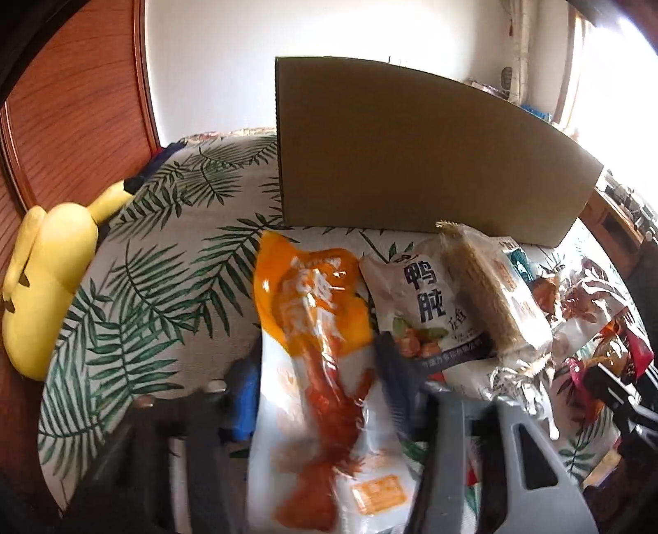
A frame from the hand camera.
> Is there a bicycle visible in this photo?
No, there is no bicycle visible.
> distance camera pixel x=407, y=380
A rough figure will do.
8 cm
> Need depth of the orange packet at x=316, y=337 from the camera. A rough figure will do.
10 cm
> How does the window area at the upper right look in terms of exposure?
Very bright and overexposed
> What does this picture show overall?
A gripper's dark jaws are in front of a leaf-patterned cloth holding packaged snacks and a brown cardboard box, with a yellow plush-like object to the left.
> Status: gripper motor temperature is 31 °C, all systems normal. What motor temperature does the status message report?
31 °C
